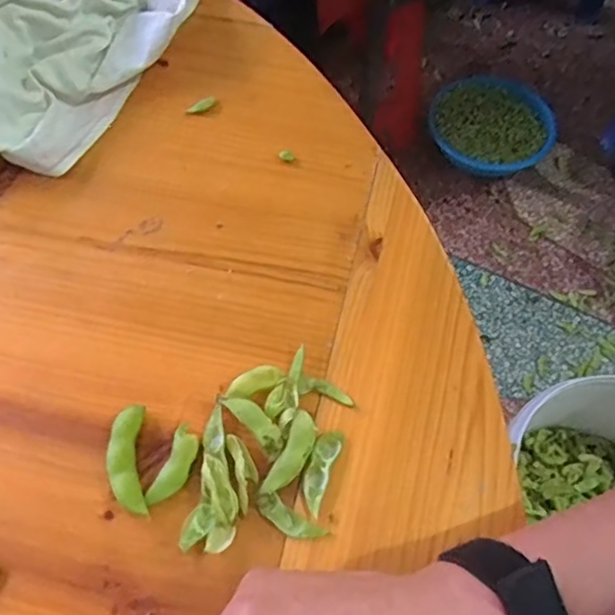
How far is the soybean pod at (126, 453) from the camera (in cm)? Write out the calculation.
Endpoints: (130, 405), (133, 513)
True size: about 5.8 cm
Size in the image = sqrt((133 - 130)^2 + (513 - 405)^2) = 108 px
Focal length: about 600 px
Depth = focal length * true size / size in the image = 600 * 5.8 / 108 = 32.2 cm
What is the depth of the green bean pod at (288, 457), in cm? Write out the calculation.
Endpoints: (309, 413), (268, 494)
True size: about 4.9 cm
Size in the image = sqrt((309 - 268)^2 + (494 - 413)^2) = 91 px
Depth = focal length * true size / size in the image = 600 * 4.9 / 91 = 32.3 cm
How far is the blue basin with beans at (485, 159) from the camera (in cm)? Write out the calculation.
Endpoints: (428, 127), (557, 127)
True size: about 29.2 cm
Size in the image = 557 - 428 = 129 px
Depth = focal length * true size / size in the image = 600 * 29.2 / 129 = 135.8 cm
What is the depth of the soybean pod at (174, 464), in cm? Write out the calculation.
Endpoints: (186, 427), (148, 506)
True size: about 4.7 cm
Size in the image = sqrt((186 - 148)^2 + (506 - 427)^2) = 88 px
Depth = focal length * true size / size in the image = 600 * 4.7 / 88 = 32.0 cm
